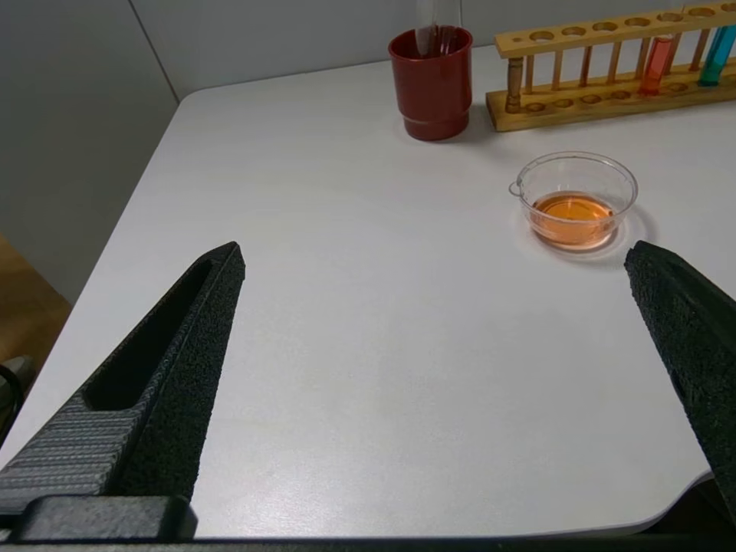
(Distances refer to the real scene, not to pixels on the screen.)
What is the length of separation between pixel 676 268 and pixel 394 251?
0.306 m

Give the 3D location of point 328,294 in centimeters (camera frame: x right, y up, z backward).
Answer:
(-3.0, -1.4, -38.6)

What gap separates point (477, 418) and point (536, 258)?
0.141 m

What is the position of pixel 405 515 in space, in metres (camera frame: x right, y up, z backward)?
(0.020, -0.128, -0.263)

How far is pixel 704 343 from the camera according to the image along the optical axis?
8.8 cm

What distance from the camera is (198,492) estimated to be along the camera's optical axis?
295 mm

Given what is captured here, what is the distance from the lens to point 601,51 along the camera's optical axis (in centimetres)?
56.6

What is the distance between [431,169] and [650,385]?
27.2 centimetres

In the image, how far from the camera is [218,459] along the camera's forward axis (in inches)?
12.11

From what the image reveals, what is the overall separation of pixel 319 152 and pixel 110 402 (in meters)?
0.472

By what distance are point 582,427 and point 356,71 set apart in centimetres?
52.7

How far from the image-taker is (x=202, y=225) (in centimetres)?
47.7

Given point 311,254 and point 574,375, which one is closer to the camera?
point 574,375

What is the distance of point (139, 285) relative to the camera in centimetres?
43.4

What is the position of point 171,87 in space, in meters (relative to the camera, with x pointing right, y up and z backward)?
(-0.276, 0.266, -0.710)

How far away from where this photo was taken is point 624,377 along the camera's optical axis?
0.959ft

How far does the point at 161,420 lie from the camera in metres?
0.081

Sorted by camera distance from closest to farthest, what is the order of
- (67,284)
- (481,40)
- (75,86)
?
(481,40), (75,86), (67,284)

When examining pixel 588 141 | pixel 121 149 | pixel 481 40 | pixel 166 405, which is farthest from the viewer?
pixel 121 149

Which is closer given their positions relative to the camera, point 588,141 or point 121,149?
point 588,141

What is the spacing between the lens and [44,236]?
939 millimetres

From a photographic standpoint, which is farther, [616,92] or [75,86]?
[75,86]

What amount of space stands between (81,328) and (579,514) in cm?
38.5
